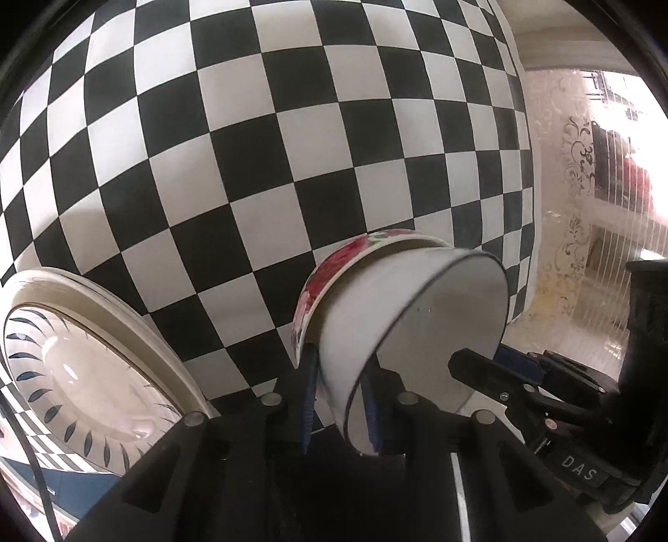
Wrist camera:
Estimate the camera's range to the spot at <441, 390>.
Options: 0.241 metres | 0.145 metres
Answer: 0.145 metres
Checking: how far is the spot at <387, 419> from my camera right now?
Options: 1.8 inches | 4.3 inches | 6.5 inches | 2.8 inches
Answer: 2.8 inches
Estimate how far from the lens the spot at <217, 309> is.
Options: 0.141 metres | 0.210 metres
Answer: 0.141 metres
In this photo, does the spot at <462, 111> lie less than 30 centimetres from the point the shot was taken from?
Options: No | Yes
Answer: Yes
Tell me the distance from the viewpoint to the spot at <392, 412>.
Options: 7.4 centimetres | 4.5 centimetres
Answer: 7.4 centimetres
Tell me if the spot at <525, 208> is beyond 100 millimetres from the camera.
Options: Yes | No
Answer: Yes
